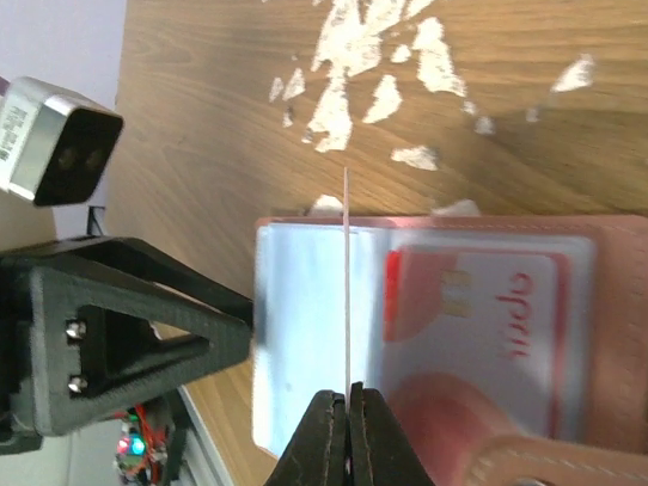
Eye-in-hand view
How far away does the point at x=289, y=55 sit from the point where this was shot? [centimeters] Roughly 21.1 centimeters from the viewpoint.
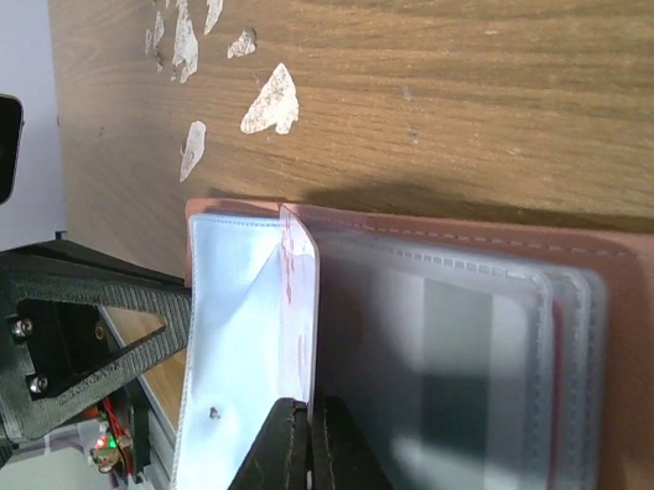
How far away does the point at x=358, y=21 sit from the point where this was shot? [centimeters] Roughly 10.3 centimeters from the viewpoint.
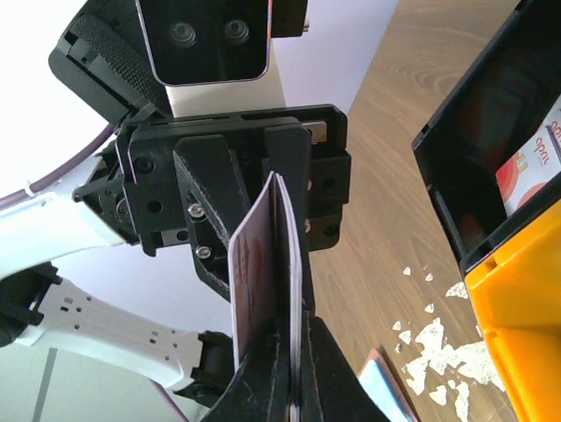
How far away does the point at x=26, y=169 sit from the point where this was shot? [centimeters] Roughly 68.4 centimeters from the viewpoint.
